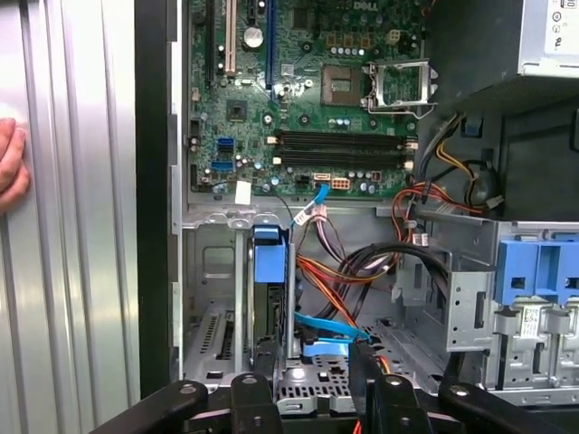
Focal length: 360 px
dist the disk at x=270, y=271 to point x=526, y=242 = 0.186 m
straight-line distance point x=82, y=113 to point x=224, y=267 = 0.226 m
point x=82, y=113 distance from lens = 0.380 m
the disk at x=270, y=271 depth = 0.253 m
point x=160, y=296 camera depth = 0.230 m
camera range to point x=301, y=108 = 0.386 m
